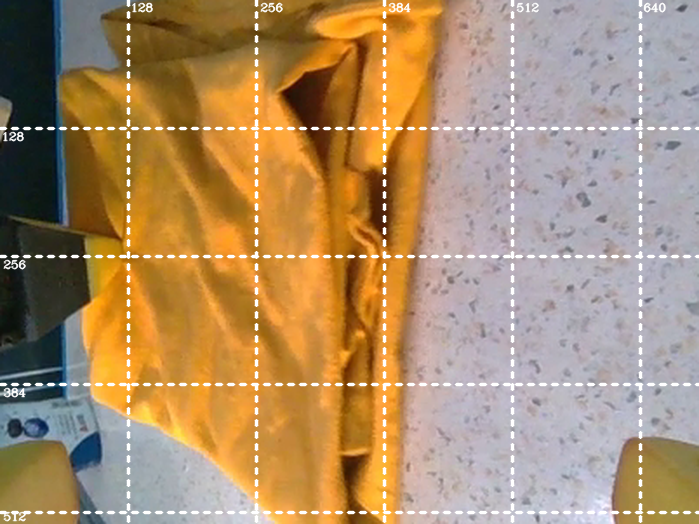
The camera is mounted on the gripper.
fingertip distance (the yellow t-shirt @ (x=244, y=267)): 214 mm
